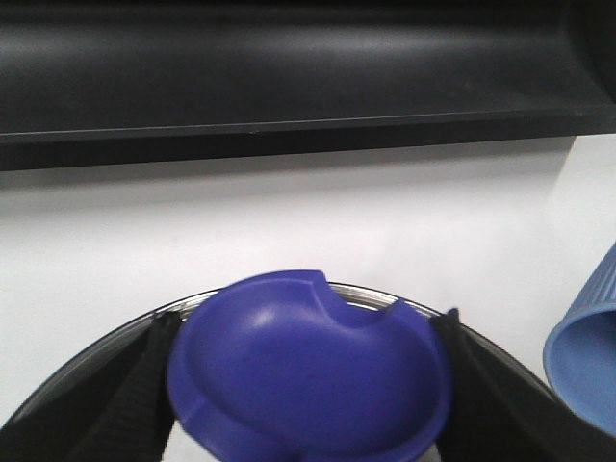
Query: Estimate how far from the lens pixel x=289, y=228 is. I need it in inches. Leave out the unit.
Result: 16.0
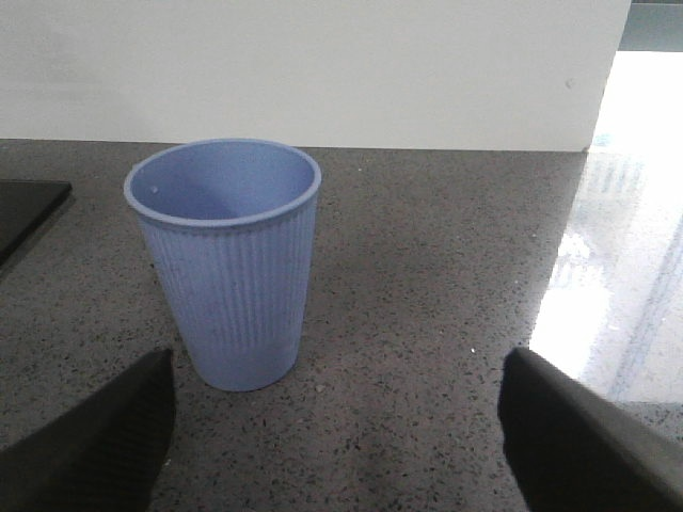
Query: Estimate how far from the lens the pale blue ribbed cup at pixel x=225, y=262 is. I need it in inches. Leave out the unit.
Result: 8.2
